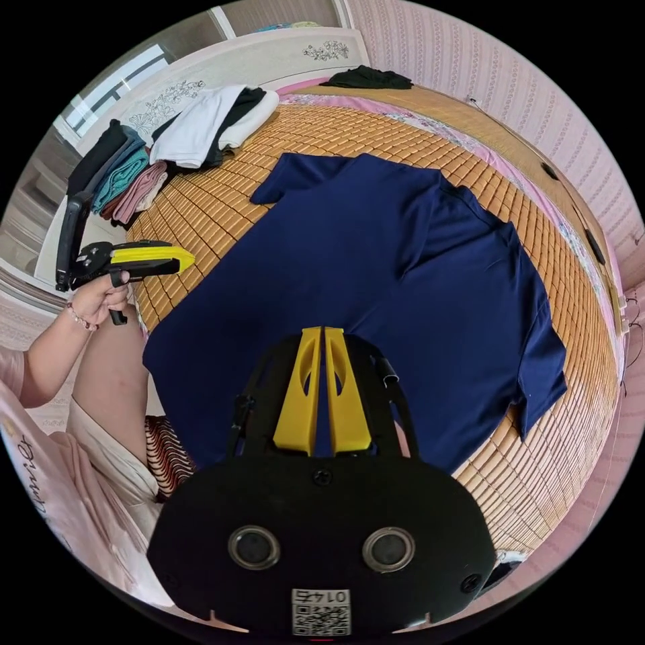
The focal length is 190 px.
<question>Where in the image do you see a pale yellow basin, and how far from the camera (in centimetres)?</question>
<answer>not in the image</answer>
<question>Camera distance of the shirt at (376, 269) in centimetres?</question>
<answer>20.6</answer>
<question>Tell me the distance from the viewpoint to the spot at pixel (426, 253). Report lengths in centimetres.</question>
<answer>20.3</answer>
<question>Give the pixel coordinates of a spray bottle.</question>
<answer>no spray bottle in view</answer>
